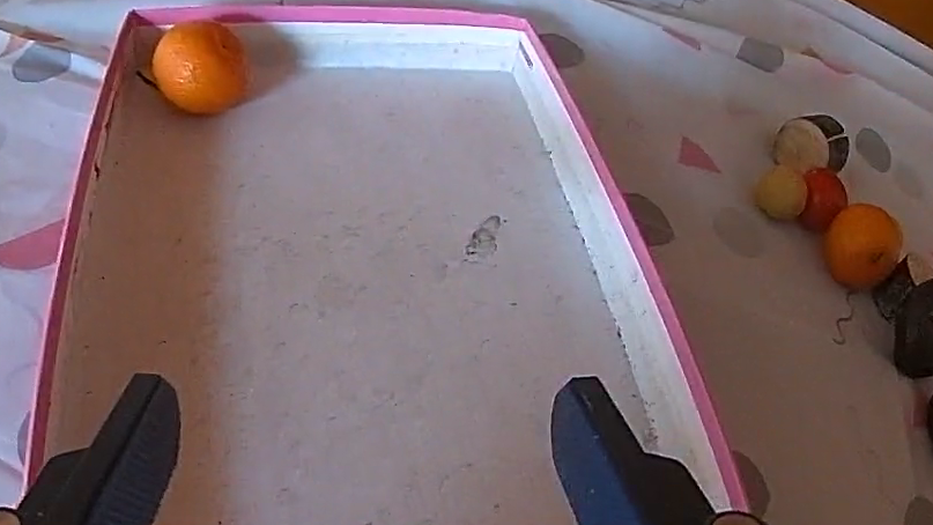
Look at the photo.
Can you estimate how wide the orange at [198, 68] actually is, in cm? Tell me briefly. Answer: The orange at [198, 68] has a width of 3.8 centimetres.
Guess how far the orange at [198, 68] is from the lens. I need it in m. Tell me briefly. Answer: Along the camera's viewing axis, the orange at [198, 68] is 0.273 metres out.
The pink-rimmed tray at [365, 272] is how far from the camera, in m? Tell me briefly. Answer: The distance between the lens and the pink-rimmed tray at [365, 272] is 0.245 metres.
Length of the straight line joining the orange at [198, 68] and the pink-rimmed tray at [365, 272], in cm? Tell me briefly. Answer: The orange at [198, 68] and the pink-rimmed tray at [365, 272] sit about 10.5 centimetres from each other.
